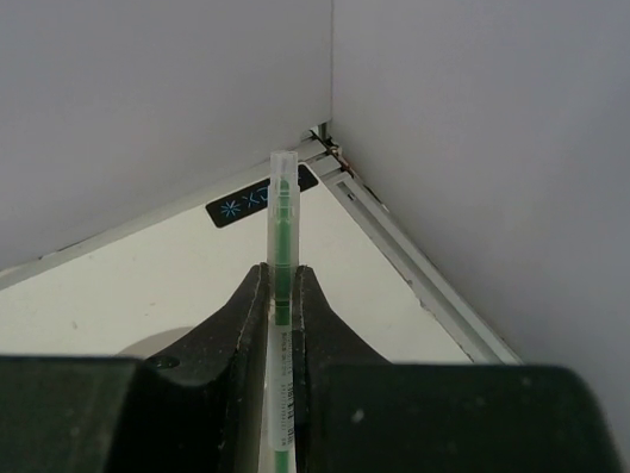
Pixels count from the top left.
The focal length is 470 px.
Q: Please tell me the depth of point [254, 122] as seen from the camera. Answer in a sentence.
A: Looking through the camera, point [254, 122] is about 0.468 m away.
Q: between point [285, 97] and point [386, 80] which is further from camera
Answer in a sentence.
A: Comparing point [285, 97] with point [386, 80], the object at greater depth is point [285, 97].
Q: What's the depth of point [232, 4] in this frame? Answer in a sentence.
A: The image puts point [232, 4] at a depth of 0.370 m.
